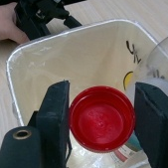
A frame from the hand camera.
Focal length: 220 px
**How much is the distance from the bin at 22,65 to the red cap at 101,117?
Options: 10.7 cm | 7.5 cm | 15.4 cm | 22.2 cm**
15.4 cm

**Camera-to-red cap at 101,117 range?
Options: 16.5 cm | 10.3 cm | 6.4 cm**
10.3 cm

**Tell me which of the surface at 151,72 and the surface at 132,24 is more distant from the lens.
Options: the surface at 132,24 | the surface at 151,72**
the surface at 132,24

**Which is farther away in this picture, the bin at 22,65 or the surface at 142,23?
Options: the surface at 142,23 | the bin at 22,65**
the surface at 142,23

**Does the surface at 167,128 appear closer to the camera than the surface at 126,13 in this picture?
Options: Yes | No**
Yes

